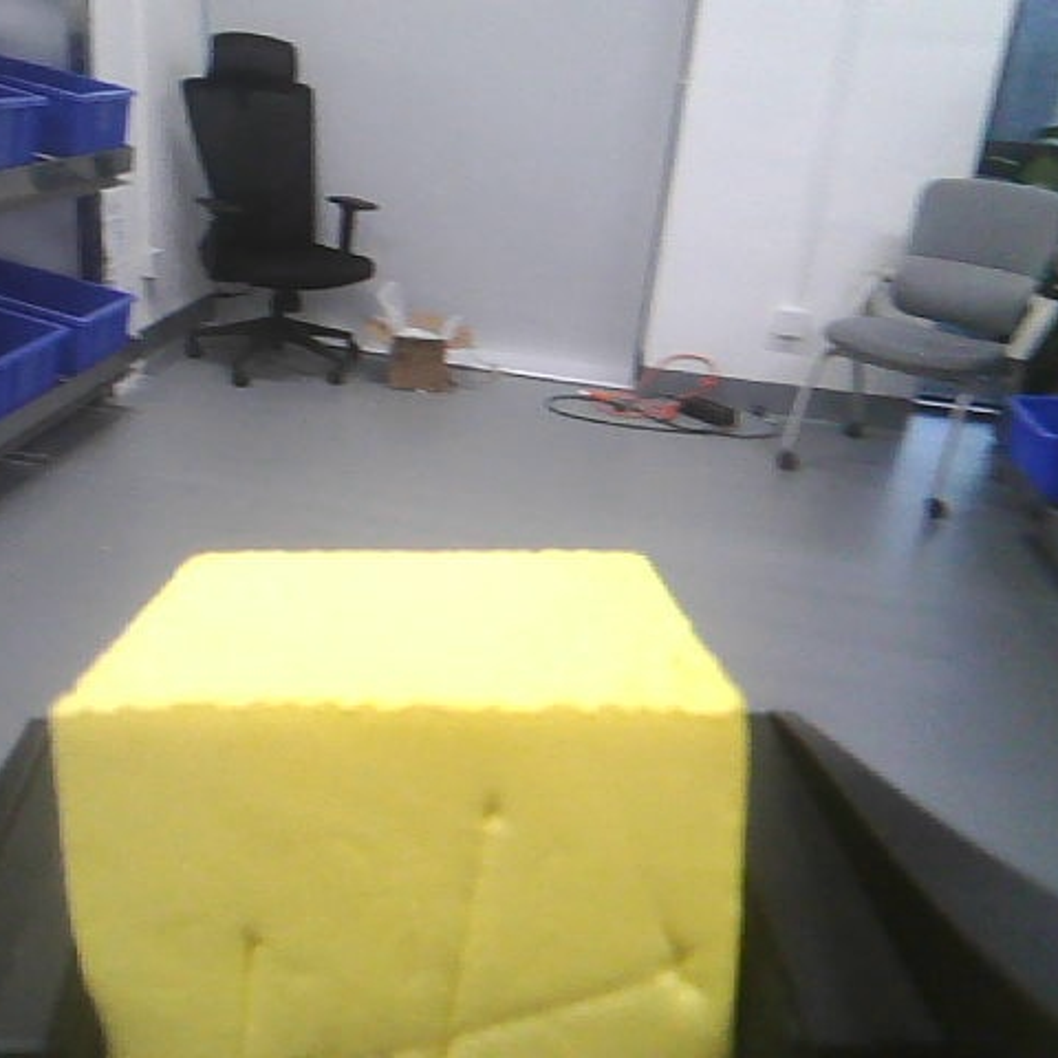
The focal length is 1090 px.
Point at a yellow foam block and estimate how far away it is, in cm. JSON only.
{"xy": [400, 803], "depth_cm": 7.8}
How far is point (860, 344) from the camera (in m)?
3.101
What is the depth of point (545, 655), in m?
0.083
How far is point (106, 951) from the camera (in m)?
0.082
